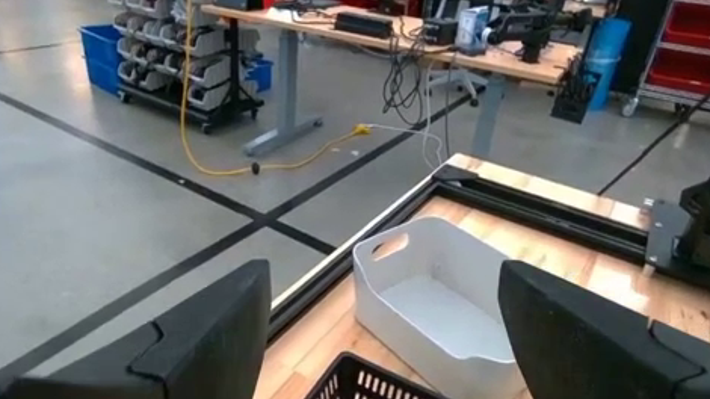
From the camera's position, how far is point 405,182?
272.3cm

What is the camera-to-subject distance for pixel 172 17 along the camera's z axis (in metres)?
2.778

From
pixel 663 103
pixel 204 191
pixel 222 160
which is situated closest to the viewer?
pixel 204 191

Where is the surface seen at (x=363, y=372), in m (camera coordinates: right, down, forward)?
(0.007, 0.144, 0.406)

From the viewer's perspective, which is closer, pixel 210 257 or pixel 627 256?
pixel 627 256

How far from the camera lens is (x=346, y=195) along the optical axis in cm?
252.3

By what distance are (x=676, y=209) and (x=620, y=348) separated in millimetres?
837

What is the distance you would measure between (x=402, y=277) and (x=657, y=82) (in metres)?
4.287

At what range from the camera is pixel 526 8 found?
2.053 m

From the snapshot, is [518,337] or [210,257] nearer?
[518,337]

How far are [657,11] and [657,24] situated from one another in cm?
10.1

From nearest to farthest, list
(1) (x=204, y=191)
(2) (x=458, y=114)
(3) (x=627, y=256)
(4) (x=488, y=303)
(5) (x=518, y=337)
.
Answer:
(5) (x=518, y=337) < (4) (x=488, y=303) < (3) (x=627, y=256) < (1) (x=204, y=191) < (2) (x=458, y=114)

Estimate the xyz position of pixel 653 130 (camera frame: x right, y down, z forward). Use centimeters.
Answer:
(225.5, -52.0, 372.3)

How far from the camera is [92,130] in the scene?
290.0 cm

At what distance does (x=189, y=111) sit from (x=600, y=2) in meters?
3.014

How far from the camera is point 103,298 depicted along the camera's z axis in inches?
67.17

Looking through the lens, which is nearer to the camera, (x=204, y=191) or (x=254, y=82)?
(x=204, y=191)

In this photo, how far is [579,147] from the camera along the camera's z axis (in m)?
3.283

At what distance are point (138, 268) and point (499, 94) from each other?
1757 mm

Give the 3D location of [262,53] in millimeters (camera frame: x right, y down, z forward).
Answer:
(-684, -1069, 3571)

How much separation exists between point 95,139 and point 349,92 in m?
1.949

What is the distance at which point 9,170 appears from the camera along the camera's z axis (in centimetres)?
240.0

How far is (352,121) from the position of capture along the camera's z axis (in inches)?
136.41
